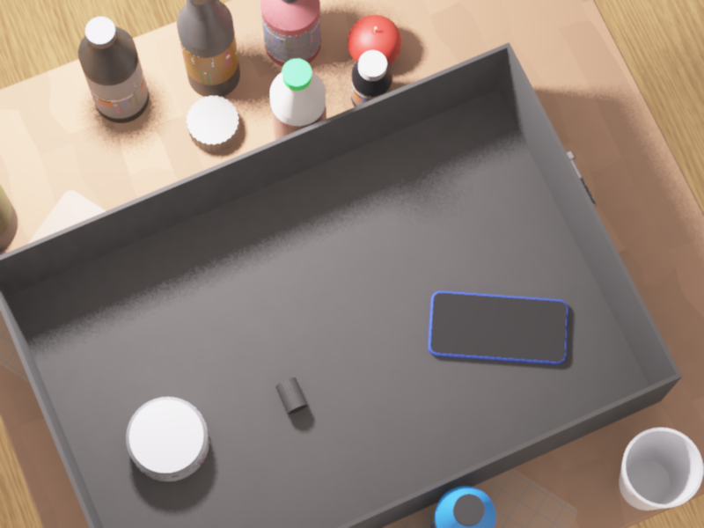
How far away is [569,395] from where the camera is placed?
1.841m

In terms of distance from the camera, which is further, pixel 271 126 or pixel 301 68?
pixel 271 126

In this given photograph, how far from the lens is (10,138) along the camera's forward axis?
1923 mm

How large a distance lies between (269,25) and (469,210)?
29.9 cm

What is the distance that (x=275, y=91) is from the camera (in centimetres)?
178.9

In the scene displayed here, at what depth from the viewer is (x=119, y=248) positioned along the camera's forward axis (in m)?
1.882

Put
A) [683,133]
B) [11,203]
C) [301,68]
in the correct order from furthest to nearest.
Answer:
[683,133]
[11,203]
[301,68]

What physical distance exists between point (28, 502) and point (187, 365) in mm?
888

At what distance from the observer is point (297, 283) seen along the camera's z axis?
73.77 inches

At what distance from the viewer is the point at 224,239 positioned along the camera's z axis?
1888 millimetres

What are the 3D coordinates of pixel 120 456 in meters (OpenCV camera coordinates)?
(-0.246, 0.204, 1.818)

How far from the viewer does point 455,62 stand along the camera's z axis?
195.4cm

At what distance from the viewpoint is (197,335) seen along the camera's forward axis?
1.856 meters

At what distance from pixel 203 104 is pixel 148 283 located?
0.689 feet

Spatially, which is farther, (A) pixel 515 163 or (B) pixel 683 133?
(B) pixel 683 133

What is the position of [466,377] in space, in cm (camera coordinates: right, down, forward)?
(12.3, 12.2, 184.5)

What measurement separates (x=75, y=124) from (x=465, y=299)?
480 mm
